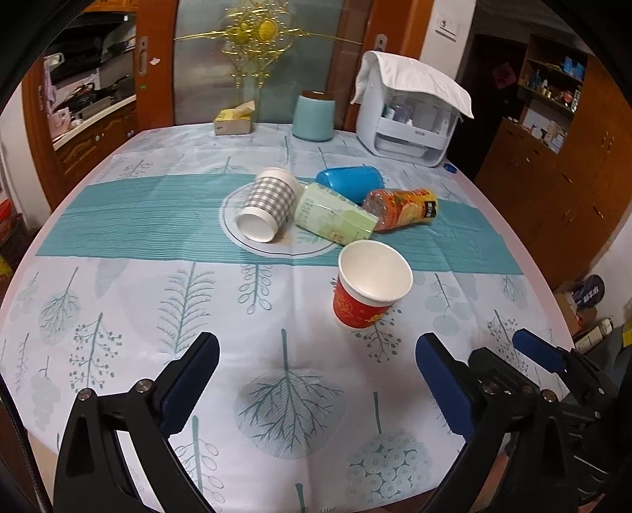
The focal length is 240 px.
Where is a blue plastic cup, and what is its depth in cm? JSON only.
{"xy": [352, 184], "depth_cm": 36.6}
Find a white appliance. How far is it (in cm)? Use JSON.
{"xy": [411, 122], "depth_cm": 51.7}
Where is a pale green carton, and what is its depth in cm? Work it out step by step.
Position in the image: (334, 215)
Edge pixels: (299, 201), (371, 235)
Span in pixels = sqrt((371 - 299)^2 + (235 - 201)^2) = 80 px
True span ≈ 10.1 cm
Distance from the camera = focal length * true span / span in pixels = 240 * 10.1 / 80 = 30.3 cm
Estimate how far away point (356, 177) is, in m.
0.370
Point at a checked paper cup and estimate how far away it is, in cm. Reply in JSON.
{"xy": [267, 207], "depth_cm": 28.4}
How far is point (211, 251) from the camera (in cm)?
29.5
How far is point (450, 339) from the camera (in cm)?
26.1
